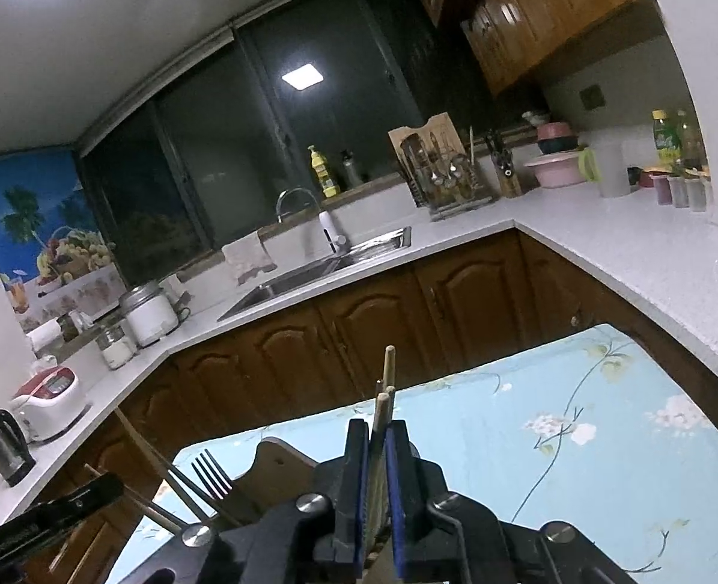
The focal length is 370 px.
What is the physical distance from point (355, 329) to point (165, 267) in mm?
1470

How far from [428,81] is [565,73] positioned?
0.674 m

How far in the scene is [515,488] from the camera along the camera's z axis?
0.291 meters

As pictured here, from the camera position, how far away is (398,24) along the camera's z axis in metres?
1.529

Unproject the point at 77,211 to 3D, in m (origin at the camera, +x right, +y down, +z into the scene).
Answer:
(-1.780, -0.570, 1.818)

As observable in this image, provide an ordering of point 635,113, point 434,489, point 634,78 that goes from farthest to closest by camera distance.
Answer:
point 635,113 → point 634,78 → point 434,489

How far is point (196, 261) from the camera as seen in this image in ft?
6.260

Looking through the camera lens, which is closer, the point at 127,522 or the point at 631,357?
the point at 631,357

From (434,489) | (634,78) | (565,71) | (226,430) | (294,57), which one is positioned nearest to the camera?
(434,489)

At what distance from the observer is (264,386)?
140.0 centimetres

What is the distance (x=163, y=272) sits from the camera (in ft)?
6.862

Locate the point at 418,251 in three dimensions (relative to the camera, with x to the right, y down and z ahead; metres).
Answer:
(0.186, -0.128, 1.155)

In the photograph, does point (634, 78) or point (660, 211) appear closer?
point (660, 211)

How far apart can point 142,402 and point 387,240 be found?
116.1 cm

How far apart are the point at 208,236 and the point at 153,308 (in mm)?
543

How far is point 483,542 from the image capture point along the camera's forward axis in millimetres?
55

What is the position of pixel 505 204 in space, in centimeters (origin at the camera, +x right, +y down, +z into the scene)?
(56.1, -35.2, 133.8)

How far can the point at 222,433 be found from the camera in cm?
150.3

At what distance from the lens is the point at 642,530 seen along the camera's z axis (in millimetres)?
180

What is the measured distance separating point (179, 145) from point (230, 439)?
6.261 feet

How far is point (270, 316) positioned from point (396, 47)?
4.718 ft

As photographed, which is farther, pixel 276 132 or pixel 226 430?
pixel 276 132

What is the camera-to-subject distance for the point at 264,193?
74.10 inches
